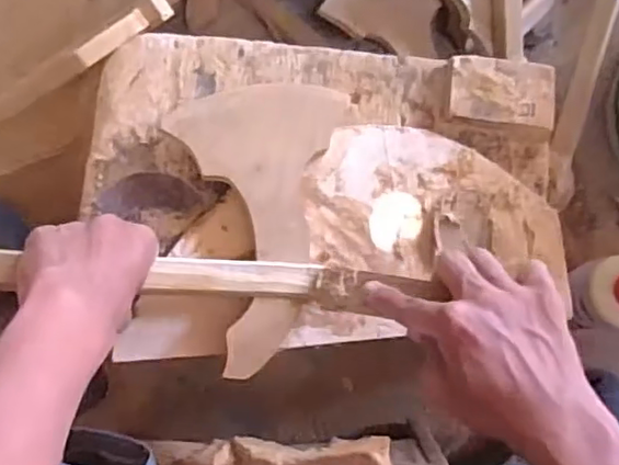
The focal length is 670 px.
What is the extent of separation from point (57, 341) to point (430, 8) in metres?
0.571

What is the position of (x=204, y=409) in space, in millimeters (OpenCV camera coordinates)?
(-112, 189, 721)

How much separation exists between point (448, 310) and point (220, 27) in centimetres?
49.3

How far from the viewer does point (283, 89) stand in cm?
55.4

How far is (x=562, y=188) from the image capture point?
0.732 meters

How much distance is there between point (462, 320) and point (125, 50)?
0.370m

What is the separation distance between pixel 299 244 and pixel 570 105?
406 millimetres

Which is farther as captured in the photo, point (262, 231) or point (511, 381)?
point (262, 231)

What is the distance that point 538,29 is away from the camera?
32.12 inches

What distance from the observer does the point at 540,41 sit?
0.817m

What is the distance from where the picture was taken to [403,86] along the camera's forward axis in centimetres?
59.0

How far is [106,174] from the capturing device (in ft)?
1.824

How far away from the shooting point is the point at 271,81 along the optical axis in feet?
1.907

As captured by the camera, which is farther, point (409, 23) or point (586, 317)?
point (409, 23)

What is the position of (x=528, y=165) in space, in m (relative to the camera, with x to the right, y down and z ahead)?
(0.194, -0.060, 0.587)

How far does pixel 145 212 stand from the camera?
21.79 inches

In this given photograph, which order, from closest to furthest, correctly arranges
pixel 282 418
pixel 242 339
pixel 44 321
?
pixel 44 321, pixel 242 339, pixel 282 418

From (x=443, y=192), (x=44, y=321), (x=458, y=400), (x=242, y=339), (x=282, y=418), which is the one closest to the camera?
(x=44, y=321)

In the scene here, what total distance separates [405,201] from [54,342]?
1.014ft

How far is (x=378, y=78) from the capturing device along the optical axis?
1.935ft

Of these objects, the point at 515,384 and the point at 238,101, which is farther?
the point at 238,101

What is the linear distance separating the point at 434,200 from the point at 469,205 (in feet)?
0.099

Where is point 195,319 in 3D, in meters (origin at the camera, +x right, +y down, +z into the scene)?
(-0.090, 0.069, 0.533)
